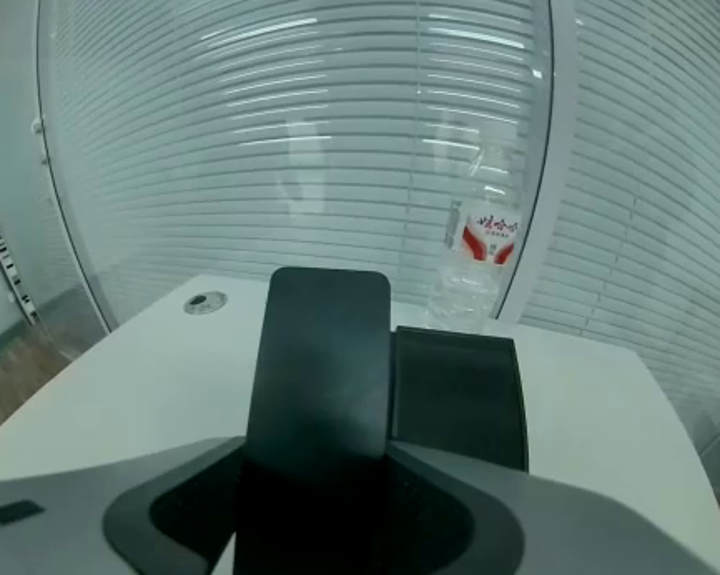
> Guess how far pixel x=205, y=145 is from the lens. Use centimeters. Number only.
35.0
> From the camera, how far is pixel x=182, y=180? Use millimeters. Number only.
381
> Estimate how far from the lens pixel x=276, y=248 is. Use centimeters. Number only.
41.7
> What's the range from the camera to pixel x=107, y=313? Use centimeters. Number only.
60.9
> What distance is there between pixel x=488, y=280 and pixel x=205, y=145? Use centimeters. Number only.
45.4
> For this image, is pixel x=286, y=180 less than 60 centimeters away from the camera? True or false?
true
